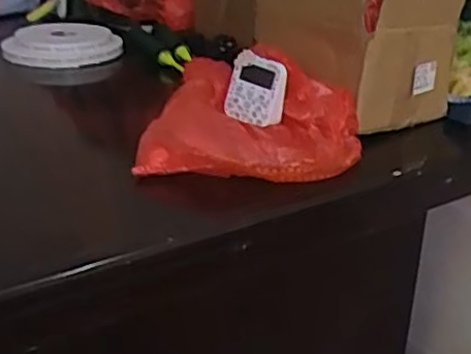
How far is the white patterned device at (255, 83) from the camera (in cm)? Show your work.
Opposite edges: (264, 57), (248, 124)
Physical size ~ 8.2 cm
Size in pixels = sqrt((264 - 248)**2 + (124 - 57)**2) = 69 px
Focal length ~ 660 px
Distance = focal length * physical size / size in pixels = 660 * 8.2 / 69 = 78.4 cm
